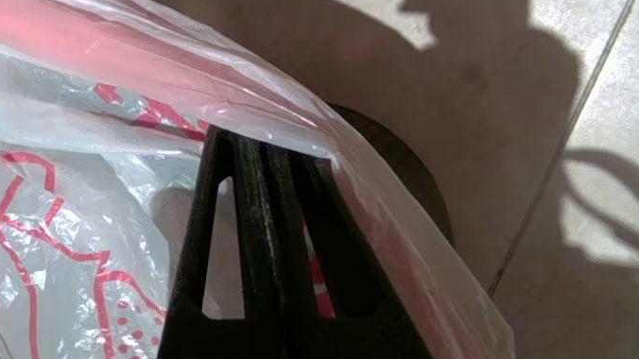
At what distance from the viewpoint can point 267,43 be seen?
15.30 inches

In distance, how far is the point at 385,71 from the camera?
1.231ft

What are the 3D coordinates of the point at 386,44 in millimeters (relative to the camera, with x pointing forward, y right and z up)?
(372, 38, 80)

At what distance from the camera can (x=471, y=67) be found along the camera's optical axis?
36.4cm

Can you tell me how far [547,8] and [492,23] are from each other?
0.028 metres

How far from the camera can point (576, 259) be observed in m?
0.375

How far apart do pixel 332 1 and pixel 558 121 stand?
14.4 cm

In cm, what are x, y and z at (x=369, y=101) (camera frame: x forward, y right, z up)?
(38.2, 2.8, 4.8)

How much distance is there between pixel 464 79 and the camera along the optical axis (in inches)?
14.43

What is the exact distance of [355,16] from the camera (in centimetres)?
37.3

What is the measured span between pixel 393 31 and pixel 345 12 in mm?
31

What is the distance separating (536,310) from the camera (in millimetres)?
389

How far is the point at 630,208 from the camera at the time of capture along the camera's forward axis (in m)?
0.361

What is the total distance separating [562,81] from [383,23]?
0.102 m

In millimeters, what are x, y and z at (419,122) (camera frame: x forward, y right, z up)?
(377, 57, 34)

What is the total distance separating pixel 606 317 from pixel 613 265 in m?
0.031

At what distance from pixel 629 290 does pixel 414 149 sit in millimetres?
138

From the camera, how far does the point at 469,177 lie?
378 mm
